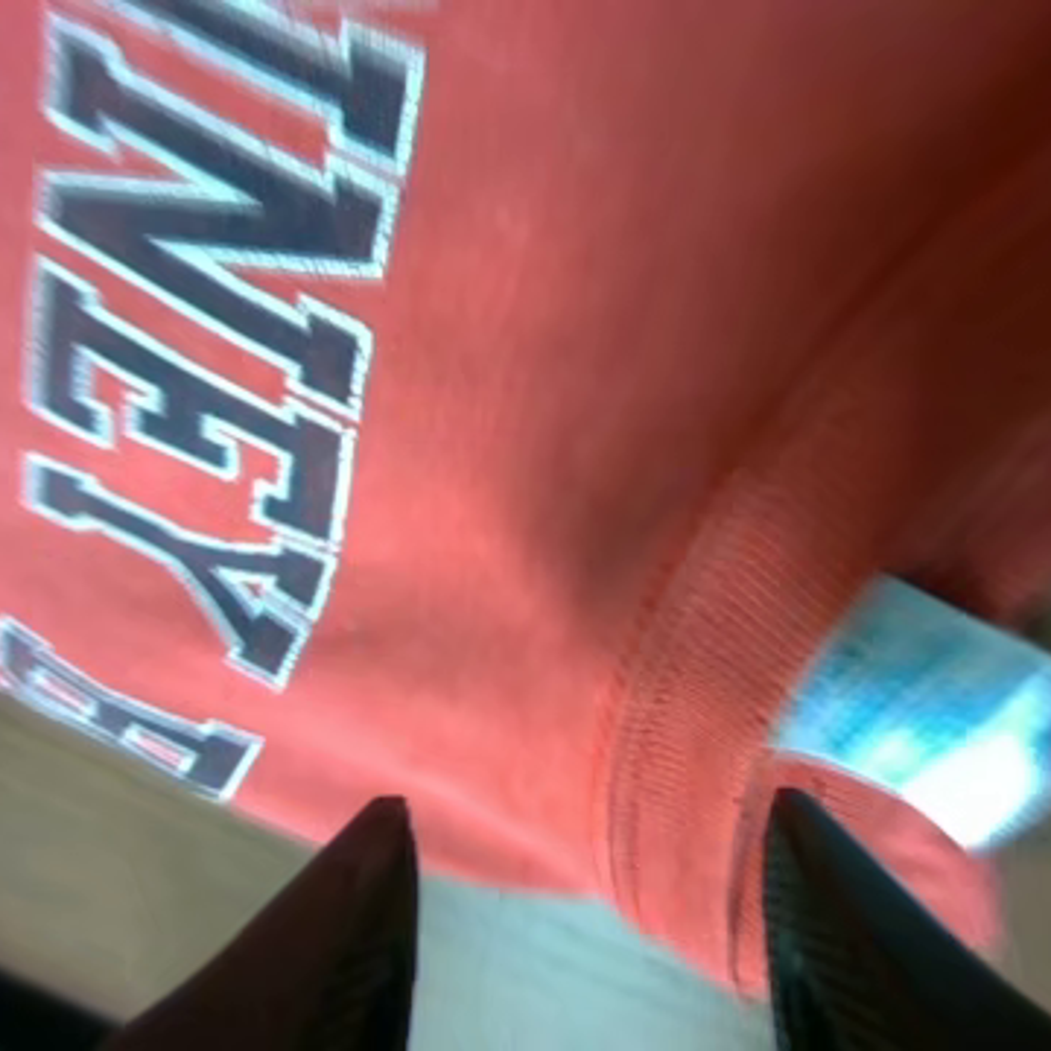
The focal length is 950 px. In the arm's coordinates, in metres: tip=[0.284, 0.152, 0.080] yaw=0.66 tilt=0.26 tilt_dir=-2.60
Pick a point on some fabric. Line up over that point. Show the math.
Fabric: pixel (413, 354)
Where the gripper would land: (706, 537)
Error right in the image ~ -0.055 m
Error up in the image ~ 0.029 m
Image right, in the arm's axes = (cos(yaw), sin(yaw)) = (cos(0.66), sin(0.66)) = (0.790, 0.613)
Image up, in the arm's axes = (-sin(yaw), cos(yaw)) = (-0.613, 0.790)
Move = error right * image right + error up * image up = -0.055 * (0.790, 0.613) + 0.029 * (-0.613, 0.790) = (-0.061, -0.011) m
Target = tip + move = (0.284, 0.152) + (-0.061, -0.011) = (0.223, 0.141) m
Length of the move = sqrt((-0.061)**2 + (-0.011)**2) = 0.062 m
Lined up to begin with (within 0.02 m)? 0.062 >= 0.02, so no
